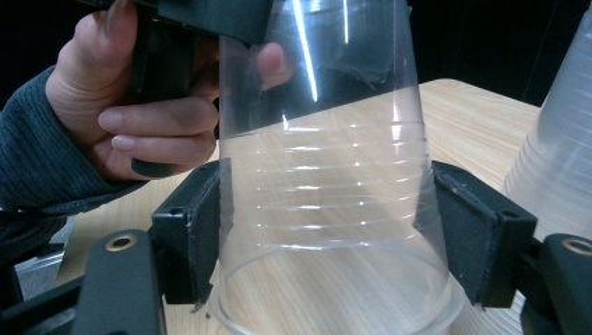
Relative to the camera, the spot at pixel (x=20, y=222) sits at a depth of 18.9 cm.
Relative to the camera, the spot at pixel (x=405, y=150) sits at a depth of 8.9 cm.
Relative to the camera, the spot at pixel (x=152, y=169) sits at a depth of 16.6 cm.
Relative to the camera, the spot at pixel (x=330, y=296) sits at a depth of 8.4 cm.
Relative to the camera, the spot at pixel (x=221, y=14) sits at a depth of 6.2 cm.
